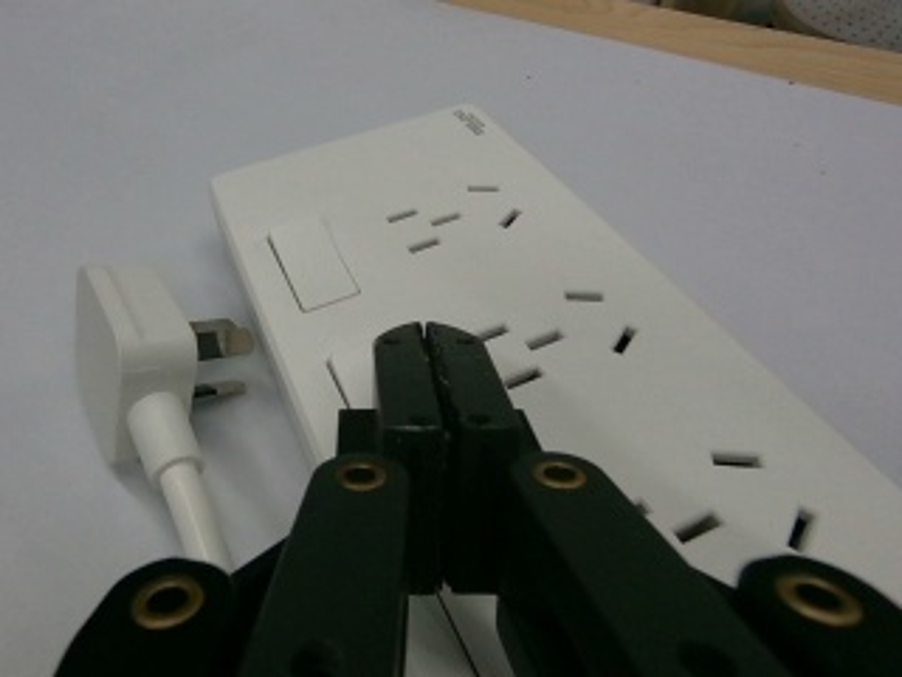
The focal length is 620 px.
Which side edge of the image is the white power strip not nearer to than the rocker switch, left or right?
left
If you edit the photo so the rocker switch and the white power strip trade places, would the white power strip then be on the right or left of the rocker switch?
left
